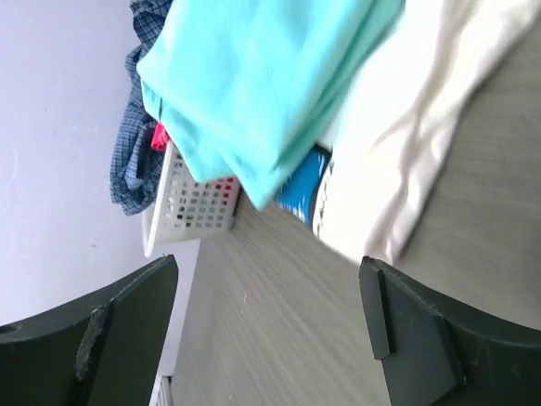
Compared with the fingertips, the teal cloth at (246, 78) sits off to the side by 1.4 cm left.
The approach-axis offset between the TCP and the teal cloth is 11.1 cm.
